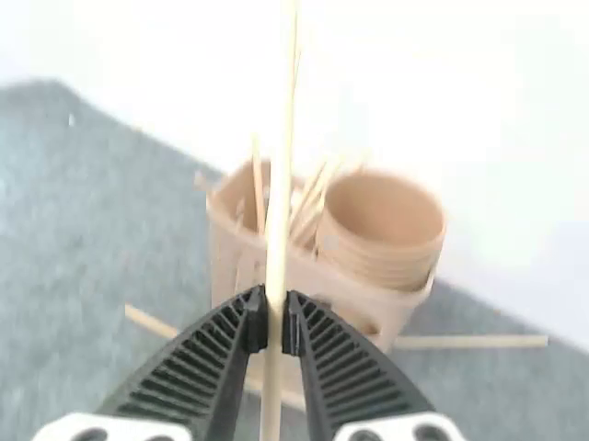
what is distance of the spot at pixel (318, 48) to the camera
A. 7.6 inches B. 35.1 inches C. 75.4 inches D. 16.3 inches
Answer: D
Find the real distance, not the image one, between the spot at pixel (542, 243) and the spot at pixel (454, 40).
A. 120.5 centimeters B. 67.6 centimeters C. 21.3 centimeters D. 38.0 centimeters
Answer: C
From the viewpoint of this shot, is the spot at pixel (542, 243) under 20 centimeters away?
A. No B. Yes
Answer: A
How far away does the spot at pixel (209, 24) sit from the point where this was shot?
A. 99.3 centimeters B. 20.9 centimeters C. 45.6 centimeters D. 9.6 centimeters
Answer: C
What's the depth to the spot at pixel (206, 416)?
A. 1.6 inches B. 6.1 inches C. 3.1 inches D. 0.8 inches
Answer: C
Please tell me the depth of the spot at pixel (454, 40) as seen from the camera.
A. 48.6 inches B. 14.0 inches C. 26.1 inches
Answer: B
